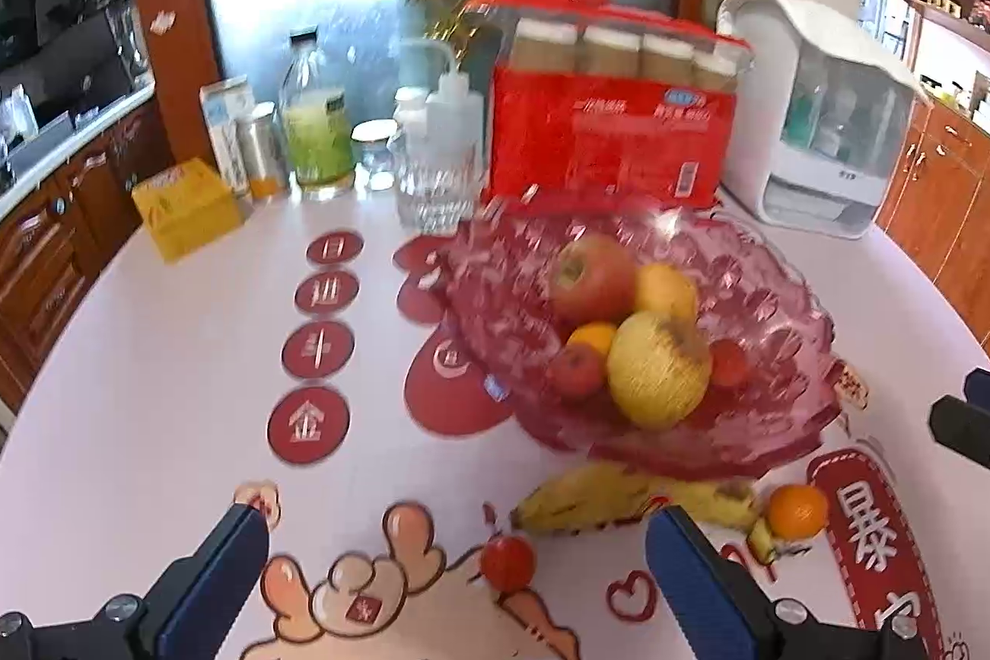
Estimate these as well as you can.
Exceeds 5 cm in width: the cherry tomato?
nope
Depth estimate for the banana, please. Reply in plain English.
In camera coordinates, the banana has a depth of 22.1 cm.
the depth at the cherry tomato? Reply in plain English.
Seen from the camera, the cherry tomato lies at a depth of 20.8 cm.
